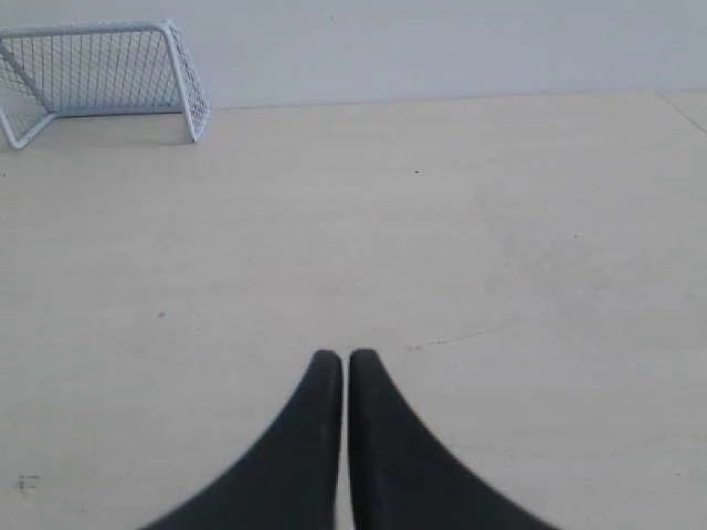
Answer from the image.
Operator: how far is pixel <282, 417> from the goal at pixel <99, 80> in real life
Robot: 0.642m
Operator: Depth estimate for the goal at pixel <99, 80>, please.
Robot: 0.626m
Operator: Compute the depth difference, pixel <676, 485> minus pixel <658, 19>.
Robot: -0.321m
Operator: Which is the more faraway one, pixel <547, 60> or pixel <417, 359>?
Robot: pixel <547, 60>
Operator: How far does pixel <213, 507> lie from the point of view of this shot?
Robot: 0.062m
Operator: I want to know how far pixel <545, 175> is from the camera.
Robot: 0.510m
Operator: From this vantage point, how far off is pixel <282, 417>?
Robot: 0.087m
